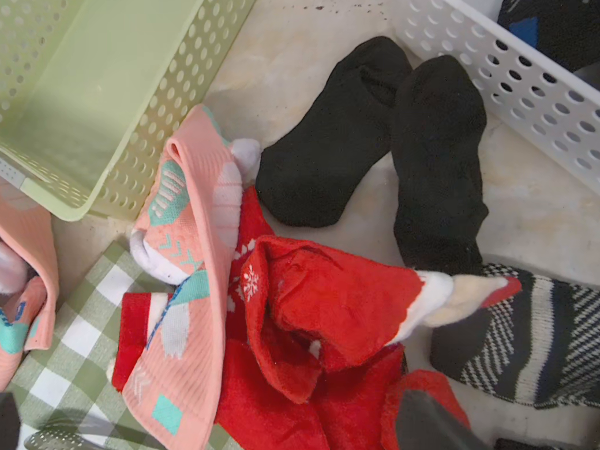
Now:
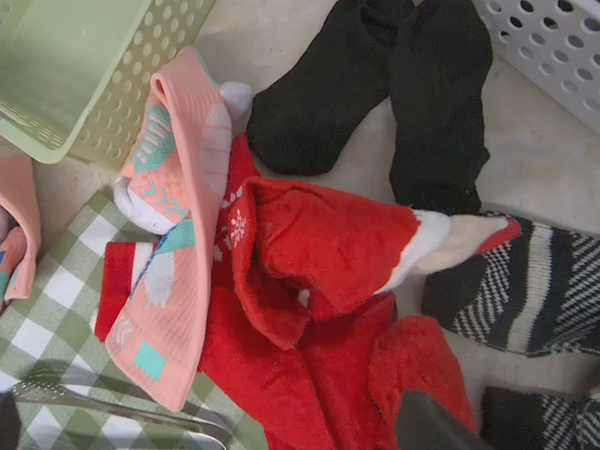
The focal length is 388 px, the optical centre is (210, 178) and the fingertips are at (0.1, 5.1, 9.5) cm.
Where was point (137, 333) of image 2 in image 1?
[154, 385]
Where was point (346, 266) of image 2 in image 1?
[355, 322]
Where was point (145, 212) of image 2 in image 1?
[160, 263]
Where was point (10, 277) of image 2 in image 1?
[30, 327]
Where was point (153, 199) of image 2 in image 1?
[167, 252]
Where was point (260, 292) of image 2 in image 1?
[273, 345]
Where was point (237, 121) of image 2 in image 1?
[246, 176]
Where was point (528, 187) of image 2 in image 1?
[528, 239]
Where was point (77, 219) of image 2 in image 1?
[93, 269]
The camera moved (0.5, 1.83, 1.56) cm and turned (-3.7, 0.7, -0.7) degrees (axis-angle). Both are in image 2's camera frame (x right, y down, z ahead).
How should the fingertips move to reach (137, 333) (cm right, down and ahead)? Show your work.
Same point in image 1: (154, 385)
Lens distortion: small, but non-square pixels can throw off triangulation
Depth by eye ≈ 25.0 cm
Right of the camera ≈ -4.7 cm
Down from the camera ≈ 9.3 cm
Offset = (right, down, depth) - fingertips = (-4.7, 9.3, 25.0) - (0.1, 5.1, 9.5) = (-4.8, 4.2, 15.5) cm
If I closed now, would that point be between the fingertips? no
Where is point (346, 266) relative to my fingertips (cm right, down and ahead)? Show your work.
Same point in image 1: (355, 322)
Lens distortion: small, but non-square pixels can throw off triangulation
Depth by eye ≈ 20.4 cm
Right of the camera ≈ 7.1 cm
Down from the camera ≈ 4.3 cm
Offset = (right, down, depth) - fingertips = (7.1, 4.3, 20.4) - (0.1, 5.1, 9.5) = (7.0, -0.8, 10.9) cm
If I closed now, would that point be between the fingertips? no
